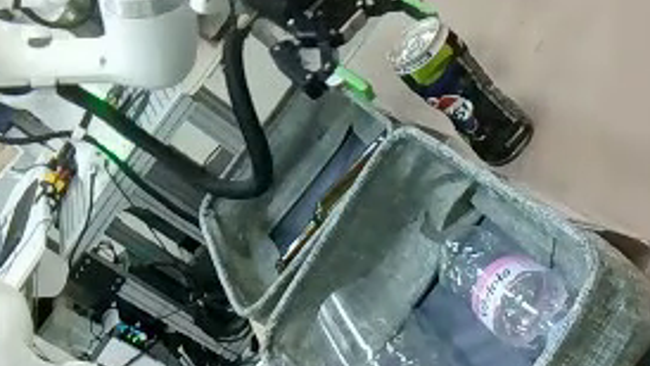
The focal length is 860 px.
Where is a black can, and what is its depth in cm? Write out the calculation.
Pixel: (459, 89)
Edge pixels: (442, 112), (484, 70)
Apparent size = sqrt((484 - 442)^2 + (112 - 70)^2) = 59 px
Actual size: about 4.9 cm
Depth = focal length * actual size / apparent size = 860 * 4.9 / 59 = 71.4 cm
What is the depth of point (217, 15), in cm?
81.2
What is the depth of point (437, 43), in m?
0.671
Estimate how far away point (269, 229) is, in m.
0.990
